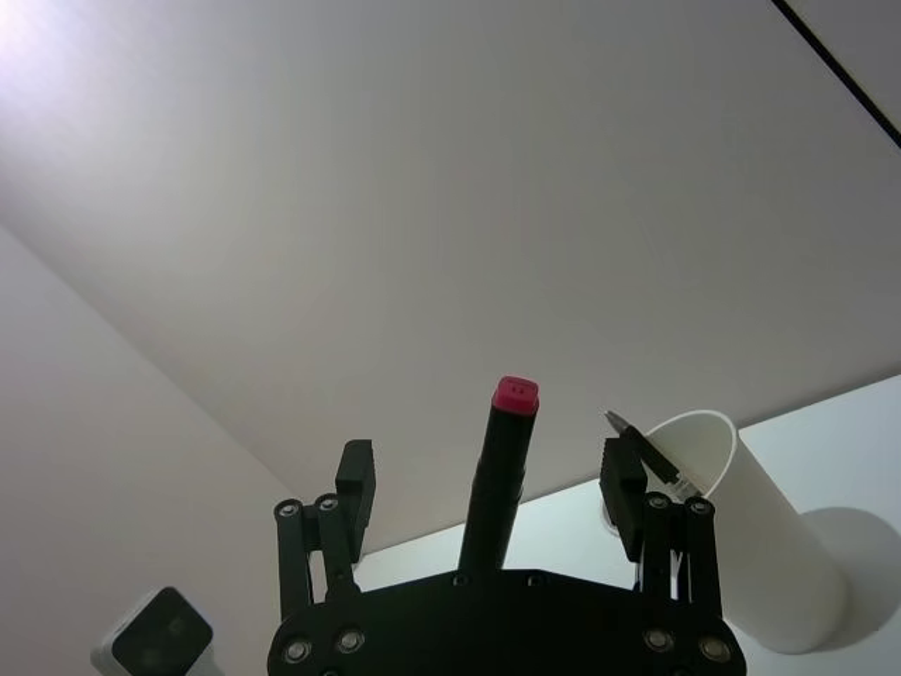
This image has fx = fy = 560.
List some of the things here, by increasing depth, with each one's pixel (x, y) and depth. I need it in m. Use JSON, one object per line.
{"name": "white cylindrical container", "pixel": [780, 586], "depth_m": 0.274}
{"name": "black and white camera", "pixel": [164, 634], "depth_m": 0.286}

